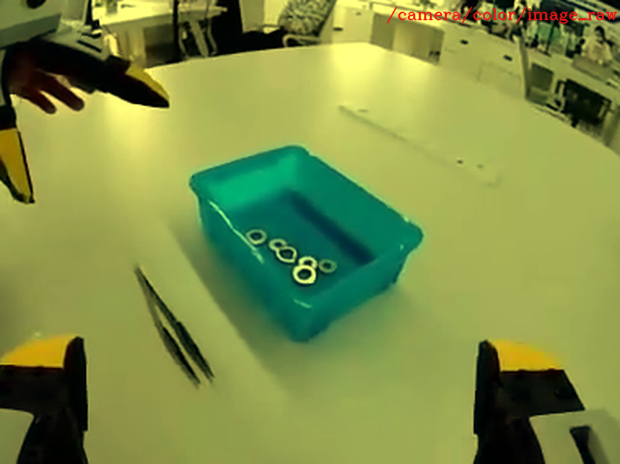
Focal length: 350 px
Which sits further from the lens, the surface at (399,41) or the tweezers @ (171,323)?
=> The surface at (399,41)
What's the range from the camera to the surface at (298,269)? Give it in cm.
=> Around 28.1 cm
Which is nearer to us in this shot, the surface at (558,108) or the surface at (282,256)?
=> The surface at (282,256)
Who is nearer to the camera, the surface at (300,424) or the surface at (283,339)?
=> The surface at (300,424)
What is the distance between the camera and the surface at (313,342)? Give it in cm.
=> Around 23.8 cm
